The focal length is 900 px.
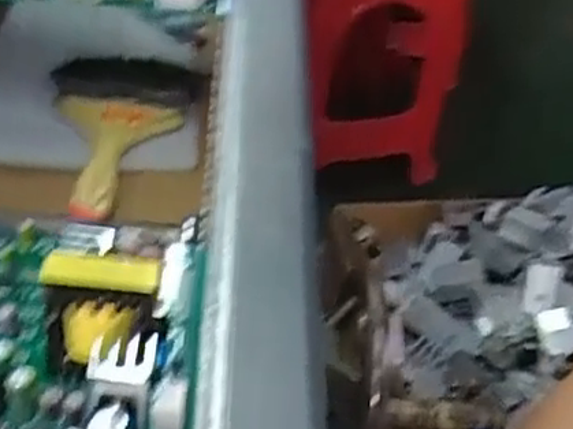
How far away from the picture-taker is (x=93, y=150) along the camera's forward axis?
62.3cm

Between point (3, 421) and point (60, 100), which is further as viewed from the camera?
point (60, 100)

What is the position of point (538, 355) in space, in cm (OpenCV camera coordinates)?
(16.9, 9.7, 64.0)

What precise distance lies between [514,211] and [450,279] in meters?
0.075

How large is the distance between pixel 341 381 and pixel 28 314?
0.159 metres

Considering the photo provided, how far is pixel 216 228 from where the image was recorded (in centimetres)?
41.7

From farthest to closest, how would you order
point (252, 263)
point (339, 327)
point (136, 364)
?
point (339, 327)
point (252, 263)
point (136, 364)

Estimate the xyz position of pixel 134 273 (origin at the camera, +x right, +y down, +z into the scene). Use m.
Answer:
(-0.055, 0.022, 0.322)

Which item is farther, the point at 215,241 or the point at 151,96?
the point at 151,96

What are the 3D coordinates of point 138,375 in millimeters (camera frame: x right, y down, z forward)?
(-50, 55, 301)

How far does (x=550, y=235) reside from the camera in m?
0.692

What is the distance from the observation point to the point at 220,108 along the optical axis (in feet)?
1.669

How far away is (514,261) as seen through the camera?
70.7 centimetres

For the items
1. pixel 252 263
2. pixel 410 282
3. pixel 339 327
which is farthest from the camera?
pixel 410 282

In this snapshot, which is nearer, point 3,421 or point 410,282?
point 3,421

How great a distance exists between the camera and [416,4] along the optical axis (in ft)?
5.982

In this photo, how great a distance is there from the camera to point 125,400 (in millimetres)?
300

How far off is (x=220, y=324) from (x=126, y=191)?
11.04 inches

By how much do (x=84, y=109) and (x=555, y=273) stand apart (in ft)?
1.178

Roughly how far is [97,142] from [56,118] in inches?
1.95

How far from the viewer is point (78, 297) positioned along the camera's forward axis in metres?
0.315

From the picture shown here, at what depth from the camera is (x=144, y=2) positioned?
62.0cm

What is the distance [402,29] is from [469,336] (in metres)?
1.329
